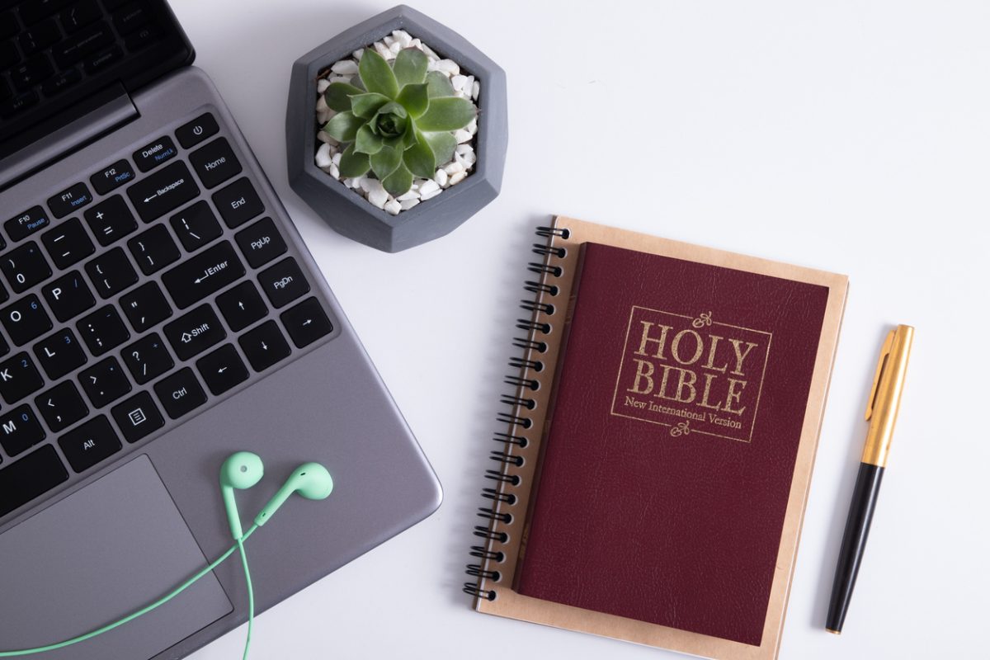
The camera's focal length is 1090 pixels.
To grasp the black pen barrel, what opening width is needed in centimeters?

1.0

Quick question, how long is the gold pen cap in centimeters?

6.0

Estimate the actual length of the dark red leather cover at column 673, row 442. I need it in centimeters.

14.8

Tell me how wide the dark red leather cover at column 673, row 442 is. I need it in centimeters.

10.2

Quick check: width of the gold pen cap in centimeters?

1.3

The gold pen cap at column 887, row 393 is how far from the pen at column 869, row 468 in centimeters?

3.2

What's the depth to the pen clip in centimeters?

46.6

